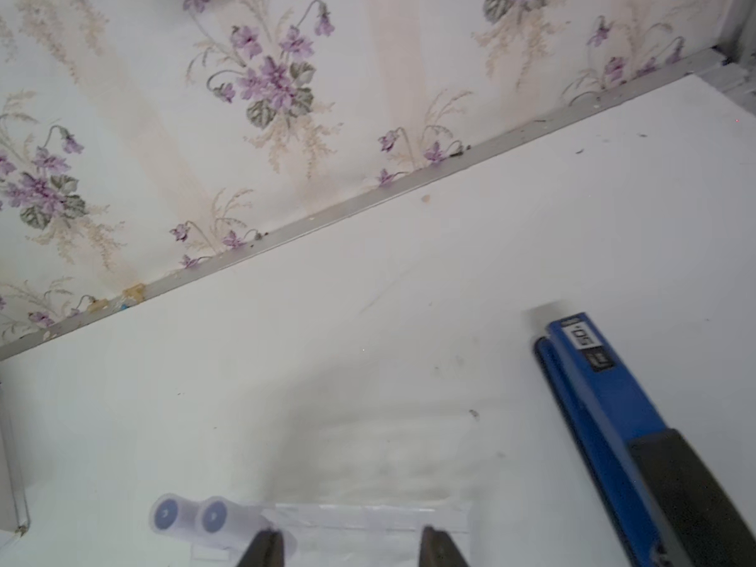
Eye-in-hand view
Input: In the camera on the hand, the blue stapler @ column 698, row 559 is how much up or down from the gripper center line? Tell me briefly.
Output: The blue stapler is 7.6 cm down.
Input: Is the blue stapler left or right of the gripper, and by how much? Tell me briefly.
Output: Roughly 14.6 cm right for the blue stapler.
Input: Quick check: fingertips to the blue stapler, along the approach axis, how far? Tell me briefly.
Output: About 5.3 cm, forward only.
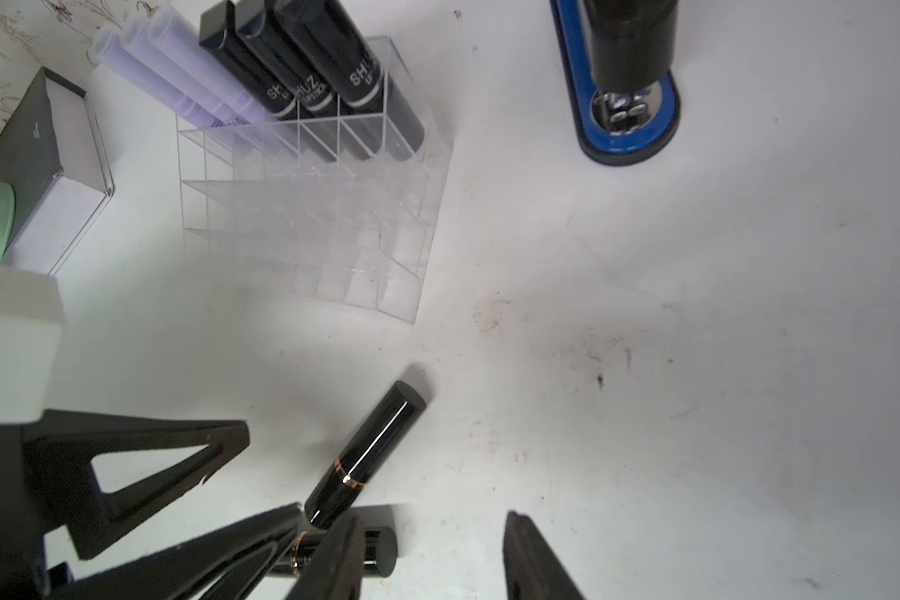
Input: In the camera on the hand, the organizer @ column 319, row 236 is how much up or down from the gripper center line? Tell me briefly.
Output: The organizer is 2.5 cm up.
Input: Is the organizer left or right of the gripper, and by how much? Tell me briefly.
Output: Roughly 7.0 cm left for the organizer.
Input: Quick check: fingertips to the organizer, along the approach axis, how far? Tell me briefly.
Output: About 17.4 cm, forward only.
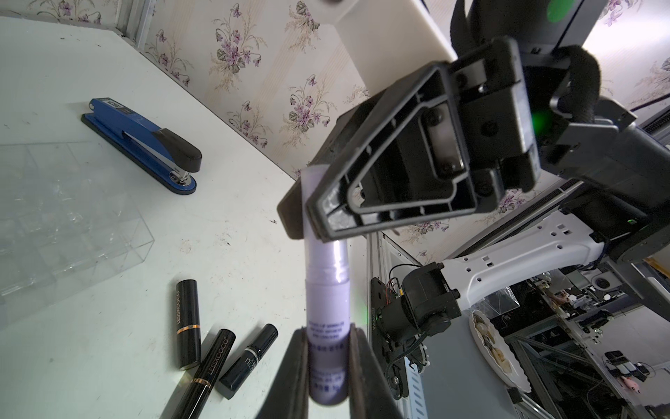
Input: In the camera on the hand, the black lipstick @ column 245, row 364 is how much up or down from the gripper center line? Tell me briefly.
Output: The black lipstick @ column 245, row 364 is 15.6 cm down.
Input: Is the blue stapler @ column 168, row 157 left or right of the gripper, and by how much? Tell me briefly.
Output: Roughly 21.8 cm left for the blue stapler.
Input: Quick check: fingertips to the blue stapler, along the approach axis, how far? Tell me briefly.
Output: About 24.7 cm, forward only.
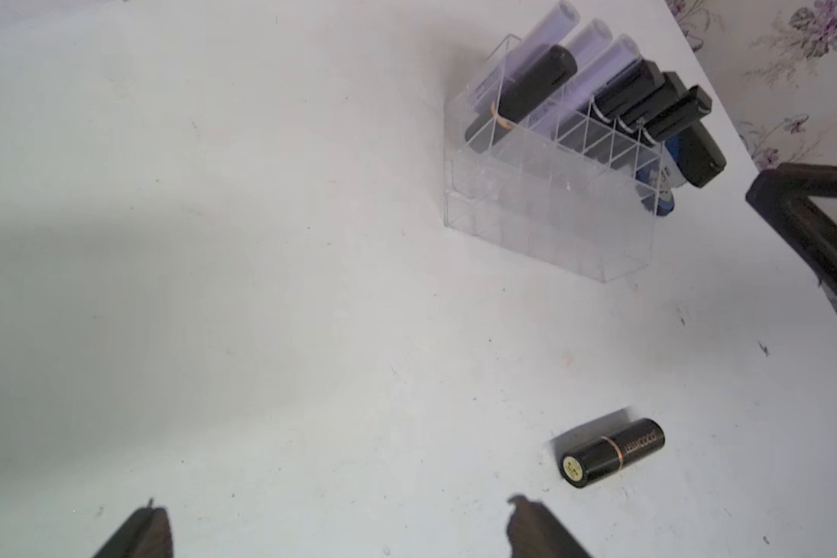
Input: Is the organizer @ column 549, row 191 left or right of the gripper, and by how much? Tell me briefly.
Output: Roughly 15.7 cm right for the organizer.
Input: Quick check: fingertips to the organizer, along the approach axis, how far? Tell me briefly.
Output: About 30.4 cm, forward only.
